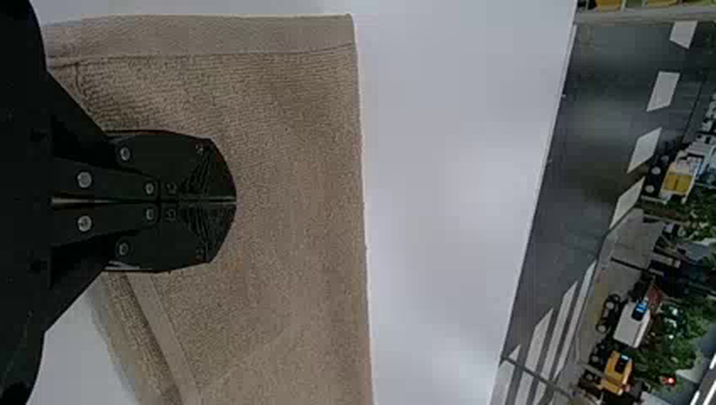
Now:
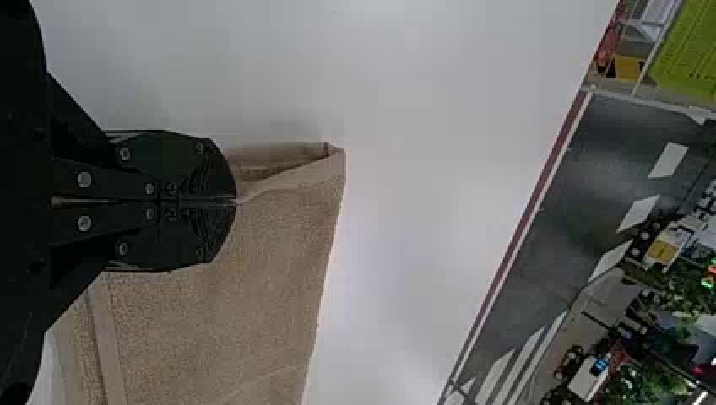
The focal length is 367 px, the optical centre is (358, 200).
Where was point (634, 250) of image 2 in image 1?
[648, 187]
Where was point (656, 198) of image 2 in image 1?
[658, 131]
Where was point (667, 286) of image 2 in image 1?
[690, 215]
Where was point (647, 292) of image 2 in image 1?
[671, 227]
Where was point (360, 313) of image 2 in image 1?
[416, 242]
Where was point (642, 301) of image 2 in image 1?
[667, 237]
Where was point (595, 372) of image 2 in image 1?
[637, 316]
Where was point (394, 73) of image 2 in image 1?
out of view
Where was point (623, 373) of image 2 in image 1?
[665, 313]
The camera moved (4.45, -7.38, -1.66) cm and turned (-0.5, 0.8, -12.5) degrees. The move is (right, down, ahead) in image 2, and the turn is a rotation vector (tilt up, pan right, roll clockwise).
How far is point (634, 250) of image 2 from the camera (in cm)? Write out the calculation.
Same point in image 1: (648, 187)
Lens distortion: small
With the camera's turn undone = (648, 187) rotated by (0.5, -0.8, 12.5) degrees = (636, 246)
Parallax in y = 246 - 250 = -4 px, too small to triangulate
Depth ≈ 739.1 cm
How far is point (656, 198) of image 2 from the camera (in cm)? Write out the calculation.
Same point in image 1: (658, 131)
Lens distortion: small
With the camera's turn undone = (658, 131) rotated by (0.5, -0.8, 12.5) degrees = (658, 194)
Parallax in y = 194 - 198 = -4 px, too small to triangulate
Depth ≈ 666.9 cm
